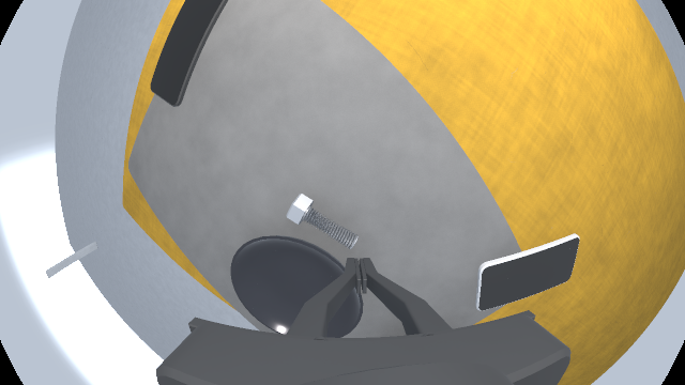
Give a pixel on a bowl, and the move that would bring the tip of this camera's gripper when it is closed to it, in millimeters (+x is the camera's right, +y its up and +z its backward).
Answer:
(289, 282), offset (-72, -52, -87)

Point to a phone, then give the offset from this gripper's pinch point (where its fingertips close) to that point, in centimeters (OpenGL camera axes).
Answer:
(526, 273), offset (19.1, -3.8, -2.8)

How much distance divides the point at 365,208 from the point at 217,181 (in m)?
0.163

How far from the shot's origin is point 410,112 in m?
0.178

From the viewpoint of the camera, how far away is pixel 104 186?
131.4cm

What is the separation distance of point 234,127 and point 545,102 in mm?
306

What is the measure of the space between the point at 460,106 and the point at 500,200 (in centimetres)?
9.5

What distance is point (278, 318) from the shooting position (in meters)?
0.250

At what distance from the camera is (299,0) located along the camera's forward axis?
0.162 m

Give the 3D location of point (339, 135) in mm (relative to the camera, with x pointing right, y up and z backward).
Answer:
(-2, 49, -195)

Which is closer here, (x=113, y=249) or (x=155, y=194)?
(x=155, y=194)

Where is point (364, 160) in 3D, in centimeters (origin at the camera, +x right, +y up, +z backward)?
(1.9, 2.7, -19.7)

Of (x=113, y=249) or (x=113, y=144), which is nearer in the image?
(x=113, y=144)

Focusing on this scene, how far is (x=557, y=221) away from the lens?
0.175 m

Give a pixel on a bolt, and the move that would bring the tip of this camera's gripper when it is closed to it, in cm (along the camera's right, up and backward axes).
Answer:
(308,214), offset (-4.1, 3.2, -4.2)

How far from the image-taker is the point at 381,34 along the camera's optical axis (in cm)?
16.3

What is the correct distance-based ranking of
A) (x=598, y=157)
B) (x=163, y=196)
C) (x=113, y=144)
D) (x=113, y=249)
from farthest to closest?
(x=113, y=249) → (x=113, y=144) → (x=163, y=196) → (x=598, y=157)

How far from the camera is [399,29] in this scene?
158mm

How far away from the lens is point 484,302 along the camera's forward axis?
20.8 cm

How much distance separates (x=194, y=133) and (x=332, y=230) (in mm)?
189
